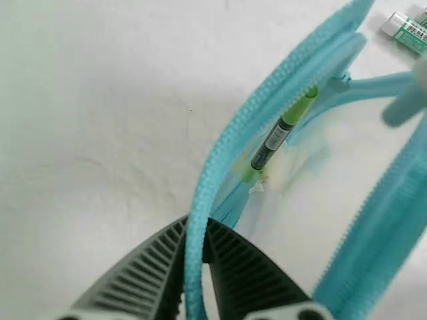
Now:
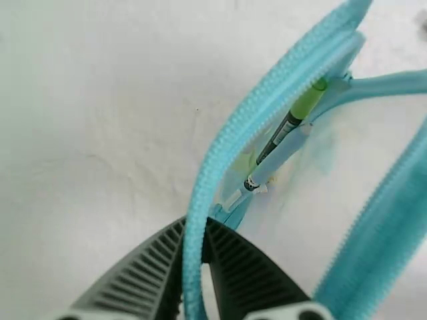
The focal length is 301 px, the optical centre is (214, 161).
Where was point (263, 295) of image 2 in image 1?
on the gripper
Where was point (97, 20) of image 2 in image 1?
[90, 23]
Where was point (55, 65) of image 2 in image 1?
[50, 69]
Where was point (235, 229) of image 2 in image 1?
[233, 229]
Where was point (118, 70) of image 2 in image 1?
[112, 72]
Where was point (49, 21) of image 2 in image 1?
[43, 25]
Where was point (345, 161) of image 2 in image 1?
[341, 161]
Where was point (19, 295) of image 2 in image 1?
[17, 298]
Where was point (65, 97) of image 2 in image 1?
[60, 100]
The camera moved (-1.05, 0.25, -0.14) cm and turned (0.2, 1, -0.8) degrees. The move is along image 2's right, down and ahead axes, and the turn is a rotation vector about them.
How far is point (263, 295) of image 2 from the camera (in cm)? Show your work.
Same point in image 1: it moves with the camera, so can't triangulate
Estimated depth ≈ 8.6 cm
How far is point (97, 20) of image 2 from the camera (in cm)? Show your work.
Same point in image 1: (90, 23)
Lens distortion: small
Corrected for the turn = (90, 23) rotated by (-0.2, -1, 0.8) degrees = (86, 22)
Shift in x = 86 − 97 = -11 px
Pixels from centre = 86 − 214 = -128 px
Depth = (focal length × move right − pixels from centre × move ahead) / shift = (301 × (-1.05) − (-128) × (-0.14)) / (-11) = (-316.05 − 17.92) / (-11) = -333.97 / (-11) = 30.4 cm
